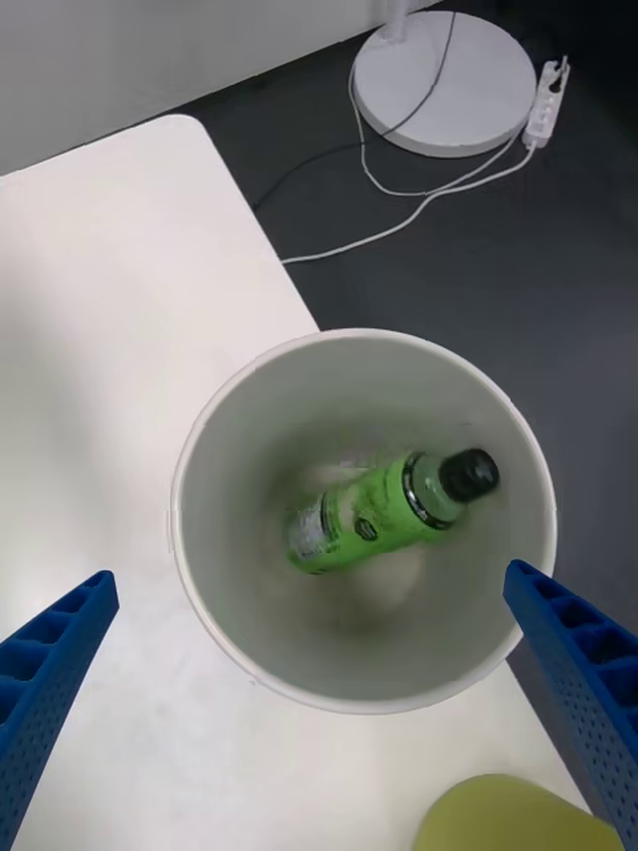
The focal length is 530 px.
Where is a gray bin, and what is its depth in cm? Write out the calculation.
Position in the image: (212, 585)
Edges: (277, 690), (447, 351)
Apparent size = √((447 - 277)² + (690 - 351)²) = 379 px
Real size ≈ 20.7 cm
Distance = focal length · real size / apparent size = 530 · 20.7 / 379 = 28.9 cm
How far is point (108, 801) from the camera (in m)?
0.436
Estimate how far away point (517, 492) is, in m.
0.311
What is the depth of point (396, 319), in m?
1.392
